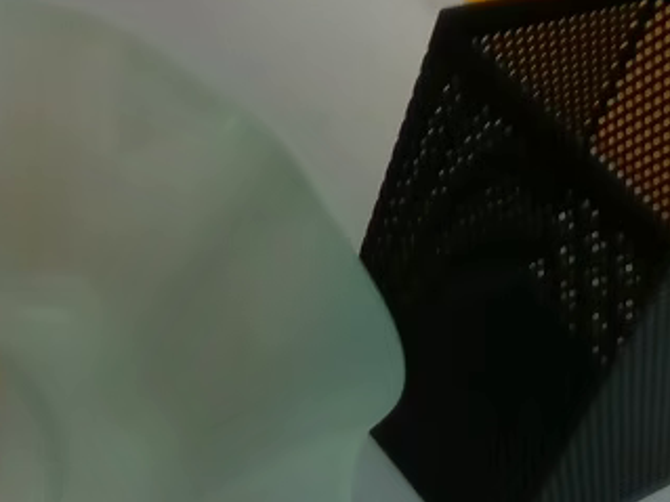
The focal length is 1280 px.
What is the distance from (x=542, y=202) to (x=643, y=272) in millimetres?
26

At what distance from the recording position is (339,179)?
15.49 inches

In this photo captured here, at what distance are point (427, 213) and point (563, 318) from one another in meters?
0.04

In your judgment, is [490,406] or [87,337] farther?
[87,337]

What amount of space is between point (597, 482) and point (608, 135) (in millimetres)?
88

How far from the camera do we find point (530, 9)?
0.899 feet

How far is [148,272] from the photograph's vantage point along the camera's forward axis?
316 mm

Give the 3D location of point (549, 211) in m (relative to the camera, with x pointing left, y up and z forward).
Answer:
(-0.041, 0.008, 0.247)

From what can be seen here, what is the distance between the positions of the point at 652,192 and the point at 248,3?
0.615 ft

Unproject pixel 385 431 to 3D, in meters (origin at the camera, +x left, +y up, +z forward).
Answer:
(-0.012, -0.045, 0.314)

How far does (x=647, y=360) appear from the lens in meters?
0.25

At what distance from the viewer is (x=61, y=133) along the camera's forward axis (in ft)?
1.06

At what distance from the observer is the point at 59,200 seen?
1.064 ft

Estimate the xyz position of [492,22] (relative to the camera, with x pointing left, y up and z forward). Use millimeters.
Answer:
(-32, 47, 268)

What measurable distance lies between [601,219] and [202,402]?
107mm

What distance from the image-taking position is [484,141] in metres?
0.26

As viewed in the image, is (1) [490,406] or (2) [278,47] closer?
(1) [490,406]

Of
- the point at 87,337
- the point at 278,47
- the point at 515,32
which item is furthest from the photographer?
the point at 278,47

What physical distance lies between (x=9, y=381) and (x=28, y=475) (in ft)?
0.09

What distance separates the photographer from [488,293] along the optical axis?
10.53 inches

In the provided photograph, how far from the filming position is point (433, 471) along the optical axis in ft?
0.99

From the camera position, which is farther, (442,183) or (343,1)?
(343,1)

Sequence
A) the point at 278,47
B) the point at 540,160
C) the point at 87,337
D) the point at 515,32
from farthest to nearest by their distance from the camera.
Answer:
the point at 278,47 > the point at 87,337 > the point at 515,32 > the point at 540,160
